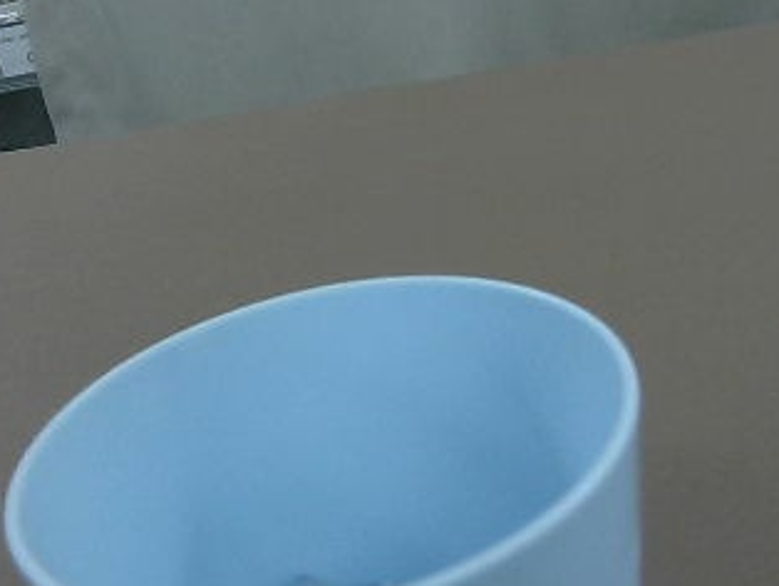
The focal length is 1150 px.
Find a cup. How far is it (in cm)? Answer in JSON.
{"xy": [326, 540], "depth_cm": 17.6}
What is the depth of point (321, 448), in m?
0.175
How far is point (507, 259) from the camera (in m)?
0.367
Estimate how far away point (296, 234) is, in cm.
42.0
